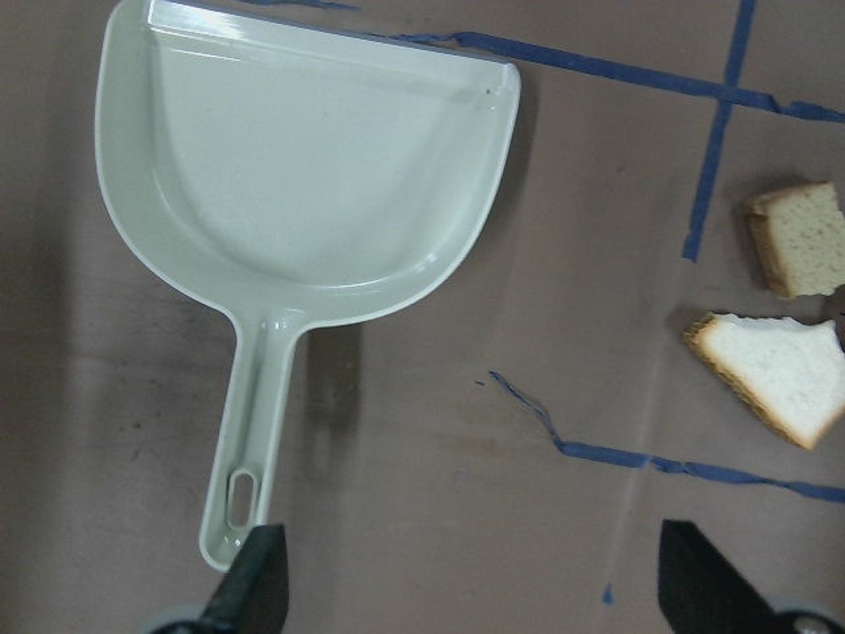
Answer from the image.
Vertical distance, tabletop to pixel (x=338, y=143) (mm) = 0
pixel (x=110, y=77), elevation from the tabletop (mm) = 31
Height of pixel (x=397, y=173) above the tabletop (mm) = 0
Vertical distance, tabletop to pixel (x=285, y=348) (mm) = 69
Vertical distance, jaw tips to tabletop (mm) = 237
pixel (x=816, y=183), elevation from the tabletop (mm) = 16
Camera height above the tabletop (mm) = 389
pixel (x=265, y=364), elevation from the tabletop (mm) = 69
